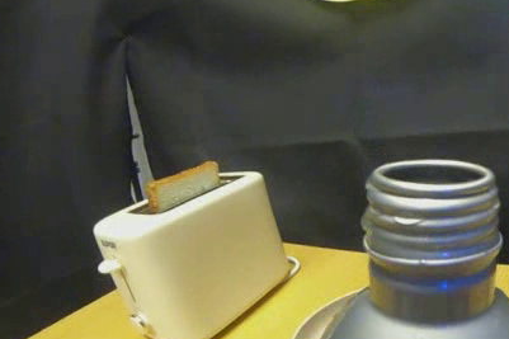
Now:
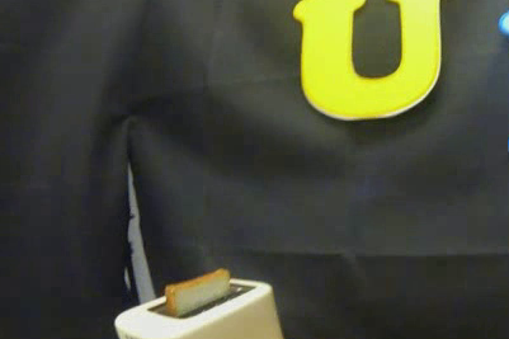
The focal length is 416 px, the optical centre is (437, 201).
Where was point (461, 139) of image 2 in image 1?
[467, 13]
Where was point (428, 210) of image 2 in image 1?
[435, 89]
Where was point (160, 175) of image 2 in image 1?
[159, 92]
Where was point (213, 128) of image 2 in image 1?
[208, 34]
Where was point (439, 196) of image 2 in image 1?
[447, 73]
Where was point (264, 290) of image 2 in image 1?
[253, 178]
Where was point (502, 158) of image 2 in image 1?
out of view
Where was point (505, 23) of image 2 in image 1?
out of view
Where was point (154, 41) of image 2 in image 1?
out of view
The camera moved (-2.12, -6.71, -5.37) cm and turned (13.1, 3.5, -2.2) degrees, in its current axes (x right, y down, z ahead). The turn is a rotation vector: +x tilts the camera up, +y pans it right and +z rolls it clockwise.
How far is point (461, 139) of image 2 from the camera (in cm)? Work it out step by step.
Same point in image 1: (467, 13)
Lens distortion: too large to triangulate
Estimated depth ≈ 66.0 cm
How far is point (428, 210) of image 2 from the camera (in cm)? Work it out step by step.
Same point in image 1: (435, 89)
Lens distortion: too large to triangulate
Estimated depth ≈ 67.7 cm
